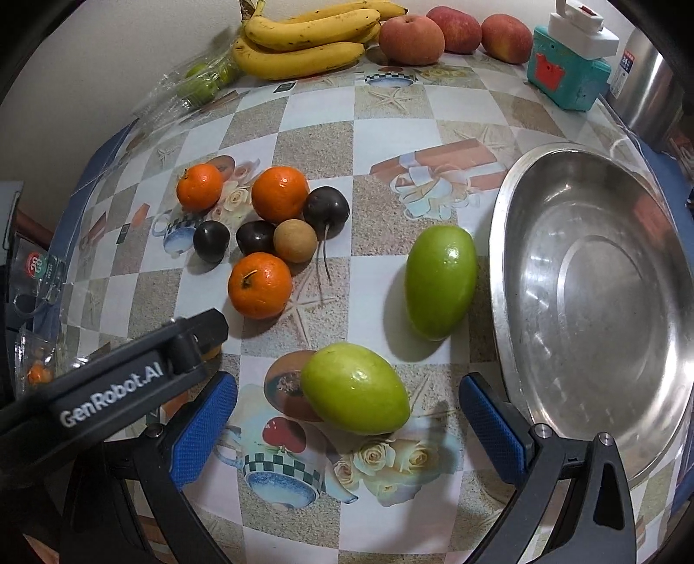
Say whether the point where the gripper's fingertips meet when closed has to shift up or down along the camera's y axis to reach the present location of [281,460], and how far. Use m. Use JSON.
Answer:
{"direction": "down", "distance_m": 0.057}

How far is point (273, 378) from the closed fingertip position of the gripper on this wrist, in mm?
47

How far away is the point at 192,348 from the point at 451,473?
137mm

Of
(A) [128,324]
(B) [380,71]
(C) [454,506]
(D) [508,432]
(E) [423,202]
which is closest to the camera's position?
(D) [508,432]

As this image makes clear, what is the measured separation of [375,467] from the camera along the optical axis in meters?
0.122

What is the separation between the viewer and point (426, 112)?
174mm

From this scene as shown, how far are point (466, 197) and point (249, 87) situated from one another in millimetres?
302

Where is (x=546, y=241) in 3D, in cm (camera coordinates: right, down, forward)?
(13.0, -3.7, 13.2)

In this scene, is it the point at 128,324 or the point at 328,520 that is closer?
the point at 328,520

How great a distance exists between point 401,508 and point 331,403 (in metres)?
0.082

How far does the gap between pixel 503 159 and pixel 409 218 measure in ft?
0.311

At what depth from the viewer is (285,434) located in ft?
0.442

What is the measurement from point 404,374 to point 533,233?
0.119m

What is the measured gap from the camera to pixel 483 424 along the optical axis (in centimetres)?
8.2

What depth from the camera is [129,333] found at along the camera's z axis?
17.8 centimetres

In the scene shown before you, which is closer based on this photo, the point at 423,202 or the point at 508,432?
the point at 508,432

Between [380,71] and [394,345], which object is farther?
[380,71]

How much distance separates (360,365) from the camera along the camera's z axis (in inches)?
4.20

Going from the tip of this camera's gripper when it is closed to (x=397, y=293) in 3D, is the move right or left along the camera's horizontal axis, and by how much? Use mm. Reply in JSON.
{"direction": "right", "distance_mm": 27}

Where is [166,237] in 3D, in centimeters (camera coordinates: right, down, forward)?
(-16.0, -5.5, 19.5)

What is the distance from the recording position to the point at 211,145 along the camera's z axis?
0.704 ft

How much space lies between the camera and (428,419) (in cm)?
12.4

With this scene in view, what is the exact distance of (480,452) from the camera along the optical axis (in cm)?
11.3

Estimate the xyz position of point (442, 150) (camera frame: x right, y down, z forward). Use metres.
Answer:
(0.070, -0.107, 0.162)

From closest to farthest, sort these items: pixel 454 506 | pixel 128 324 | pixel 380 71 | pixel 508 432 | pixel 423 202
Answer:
pixel 508 432, pixel 454 506, pixel 423 202, pixel 128 324, pixel 380 71

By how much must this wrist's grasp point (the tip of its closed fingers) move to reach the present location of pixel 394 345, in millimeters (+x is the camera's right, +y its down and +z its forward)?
(25, -11, 8)
